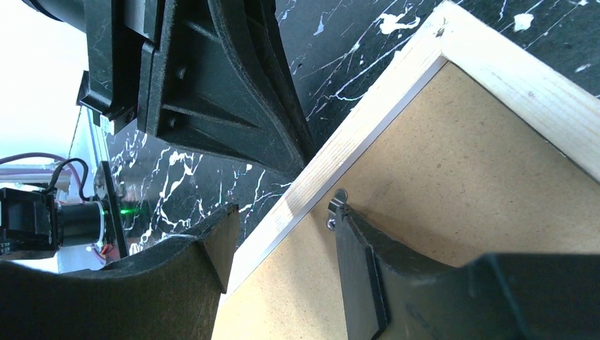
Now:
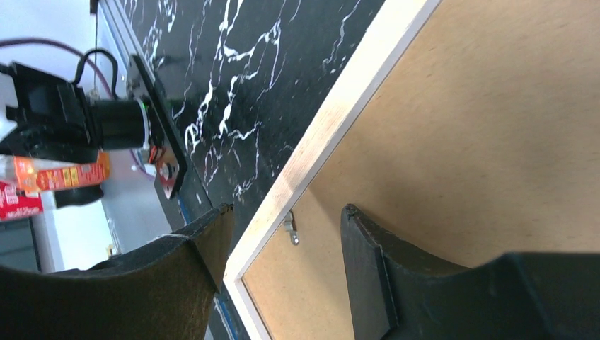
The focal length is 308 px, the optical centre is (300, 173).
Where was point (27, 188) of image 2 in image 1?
out of view
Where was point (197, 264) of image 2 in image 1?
on the gripper
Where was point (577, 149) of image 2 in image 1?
out of view
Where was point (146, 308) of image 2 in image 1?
on the gripper
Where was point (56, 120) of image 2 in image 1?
[26, 233]
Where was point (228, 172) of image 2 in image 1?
hidden
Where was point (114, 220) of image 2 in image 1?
hidden
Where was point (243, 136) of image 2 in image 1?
hidden
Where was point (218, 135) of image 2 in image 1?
hidden
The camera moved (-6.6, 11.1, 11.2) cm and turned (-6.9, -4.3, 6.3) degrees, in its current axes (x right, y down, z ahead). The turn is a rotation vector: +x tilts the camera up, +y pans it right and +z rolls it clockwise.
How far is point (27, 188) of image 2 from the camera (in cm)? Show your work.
Match in image 1: out of view, so can't triangulate
Estimated depth ≈ 57.7 cm
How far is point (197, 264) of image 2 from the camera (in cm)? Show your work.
Match in image 1: it moves with the camera, so can't triangulate
Estimated depth ≈ 9.5 cm
